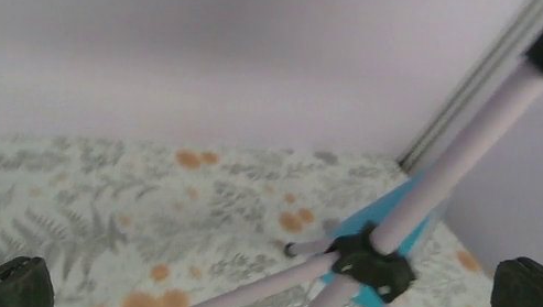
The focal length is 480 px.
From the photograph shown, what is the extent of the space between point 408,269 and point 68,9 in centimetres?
43.2

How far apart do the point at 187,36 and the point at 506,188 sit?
2.169 feet

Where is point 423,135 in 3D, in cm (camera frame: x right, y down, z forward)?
(32.7, -3.9, 103.2)

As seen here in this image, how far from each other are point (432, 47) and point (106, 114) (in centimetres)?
56.2

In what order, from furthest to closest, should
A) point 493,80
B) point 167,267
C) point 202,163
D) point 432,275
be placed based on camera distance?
1. point 493,80
2. point 432,275
3. point 202,163
4. point 167,267

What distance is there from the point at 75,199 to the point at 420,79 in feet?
2.088

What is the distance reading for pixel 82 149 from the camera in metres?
0.640

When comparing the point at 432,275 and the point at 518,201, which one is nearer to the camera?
the point at 432,275

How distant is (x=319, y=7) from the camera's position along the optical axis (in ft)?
2.163

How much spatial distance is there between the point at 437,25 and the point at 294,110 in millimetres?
285

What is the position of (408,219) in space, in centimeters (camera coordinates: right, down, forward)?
(9.2, 4.4, 32.9)

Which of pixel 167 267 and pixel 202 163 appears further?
pixel 202 163

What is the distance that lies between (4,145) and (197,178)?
0.257 meters

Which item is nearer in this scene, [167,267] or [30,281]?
[30,281]

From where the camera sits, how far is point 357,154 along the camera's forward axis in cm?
98.5

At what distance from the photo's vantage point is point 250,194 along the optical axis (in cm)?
73.8

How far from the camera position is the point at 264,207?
730 millimetres

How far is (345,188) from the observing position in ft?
2.851

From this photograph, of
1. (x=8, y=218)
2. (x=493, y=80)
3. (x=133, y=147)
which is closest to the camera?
(x=8, y=218)

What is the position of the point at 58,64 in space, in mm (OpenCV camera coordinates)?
(-253, -106, 555)

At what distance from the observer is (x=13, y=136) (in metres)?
0.599

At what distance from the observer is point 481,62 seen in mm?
928

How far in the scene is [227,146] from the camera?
0.797 meters
